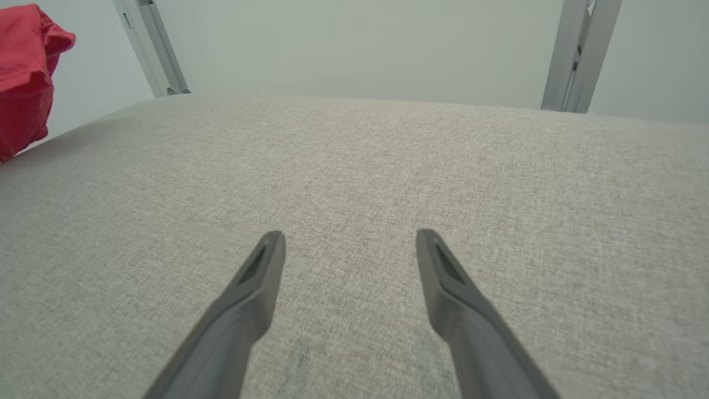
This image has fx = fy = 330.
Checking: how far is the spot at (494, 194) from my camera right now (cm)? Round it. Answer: 19 centimetres.
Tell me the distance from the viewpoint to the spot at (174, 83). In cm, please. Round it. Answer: 99 centimetres.
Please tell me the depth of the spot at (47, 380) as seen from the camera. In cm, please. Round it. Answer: 13 centimetres.
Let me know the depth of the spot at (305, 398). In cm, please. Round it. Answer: 11 centimetres.
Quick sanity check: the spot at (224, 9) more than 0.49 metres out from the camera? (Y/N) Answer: Y.
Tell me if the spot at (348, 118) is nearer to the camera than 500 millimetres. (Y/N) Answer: Y.
